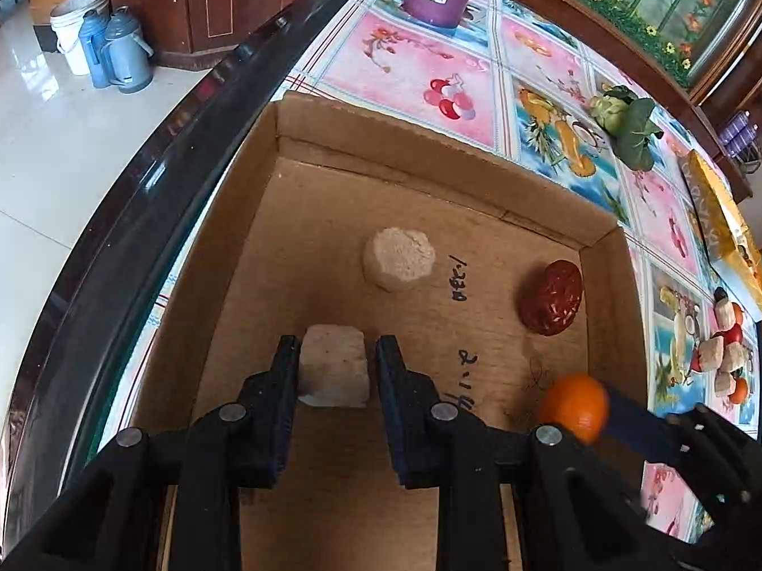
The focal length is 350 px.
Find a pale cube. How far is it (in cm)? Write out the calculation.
Position in the image: (335, 371)
Endpoints: (299, 365), (367, 366)
Apparent span = √((367 − 299)² + (366 − 365)²) = 68 px
Actual span ≈ 2.1 cm
Distance = focal length × actual span ÷ apparent span = 350 × 2.1 ÷ 68 = 10.8 cm
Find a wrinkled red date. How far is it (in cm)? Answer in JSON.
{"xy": [553, 298], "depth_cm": 13.6}
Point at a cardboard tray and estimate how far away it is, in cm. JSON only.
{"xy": [454, 157], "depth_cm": 15.3}
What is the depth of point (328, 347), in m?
0.106
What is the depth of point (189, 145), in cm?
16.6
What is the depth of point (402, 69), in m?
0.229
